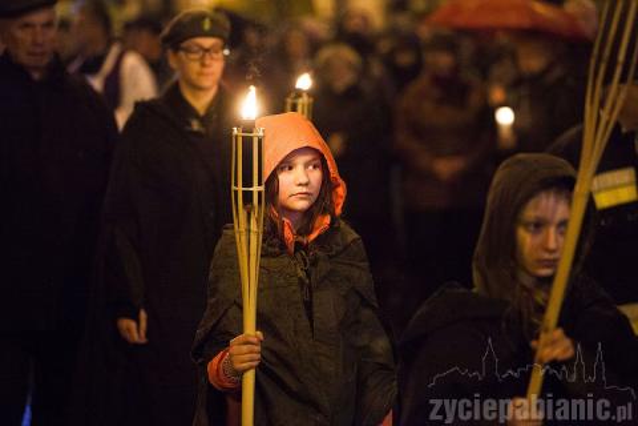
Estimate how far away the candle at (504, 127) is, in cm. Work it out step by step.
Edges: (504, 105), (504, 149)
Real span ≈ 31.6 cm
Span in the image = 149 − 105 = 44 px
Focal length ≈ 2670 px
Distance = focal length × real span / span in the image = 2670 × 31.6 / 44 = 1917.5 cm
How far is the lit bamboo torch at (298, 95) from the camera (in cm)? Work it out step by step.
Edges: (308, 72), (303, 115)
Real span ≈ 18.3 cm
Span in the image = √((308 − 303)² + (115 − 72)²) = 43 px
Distance = focal length × real span / span in the image = 2670 × 18.3 / 43 = 1136.3 cm
